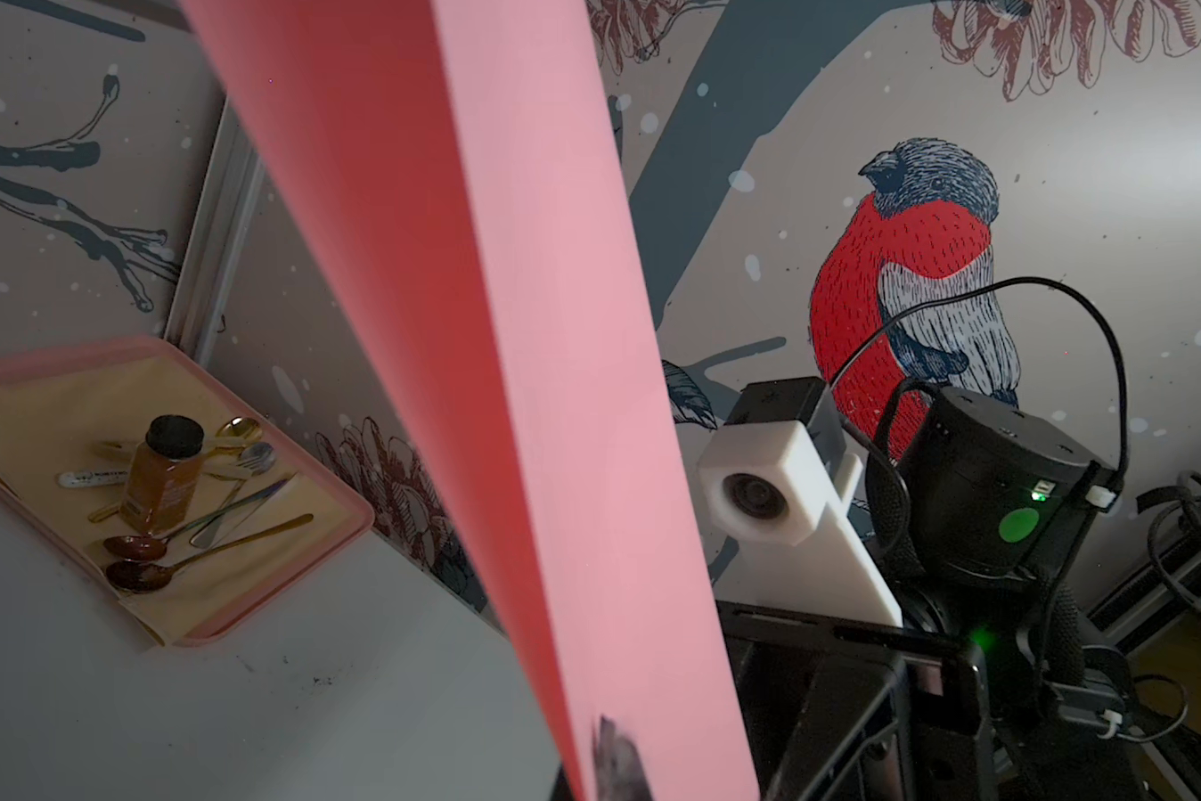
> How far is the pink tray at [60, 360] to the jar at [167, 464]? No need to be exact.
26 centimetres
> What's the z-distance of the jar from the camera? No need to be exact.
53 centimetres
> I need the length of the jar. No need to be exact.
11 centimetres
